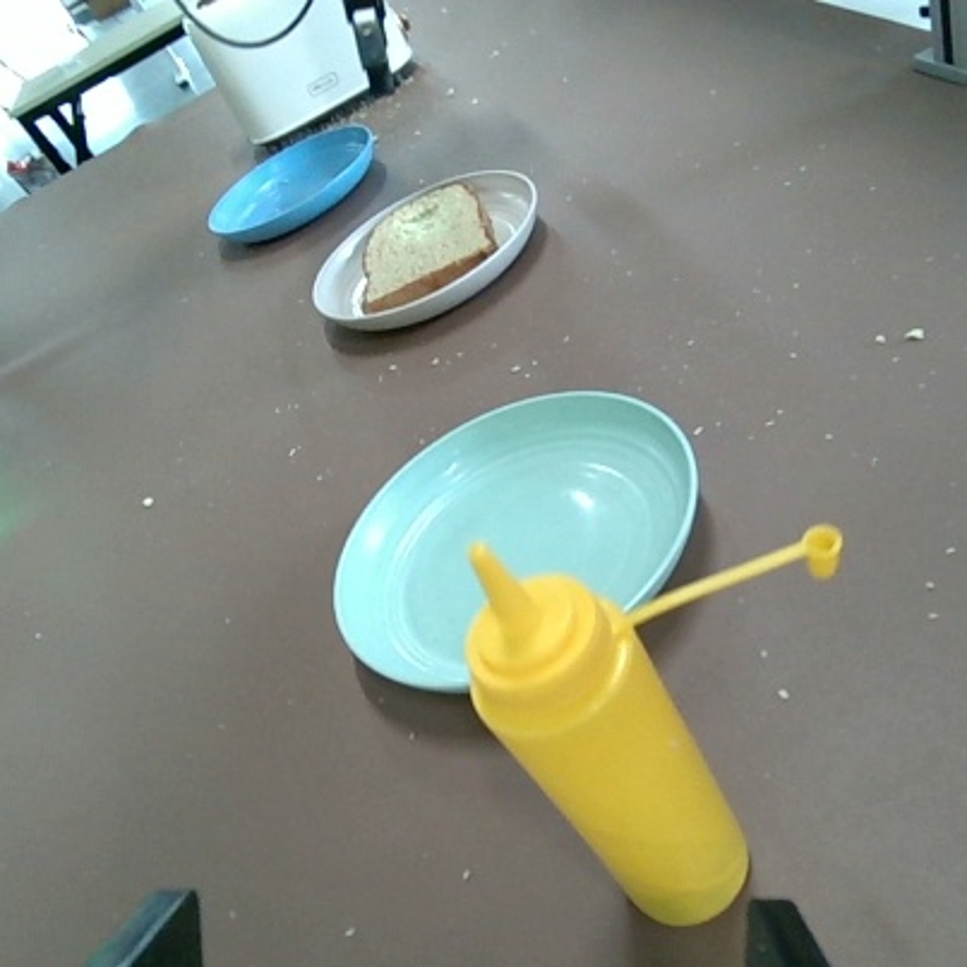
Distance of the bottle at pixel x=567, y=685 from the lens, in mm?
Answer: About 231 millimeters
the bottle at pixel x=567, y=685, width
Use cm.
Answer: About 4.5 centimeters
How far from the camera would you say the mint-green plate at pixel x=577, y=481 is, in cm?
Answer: About 50.1 centimeters
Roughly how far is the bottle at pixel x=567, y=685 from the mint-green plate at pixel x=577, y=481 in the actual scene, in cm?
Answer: About 28.1 centimeters
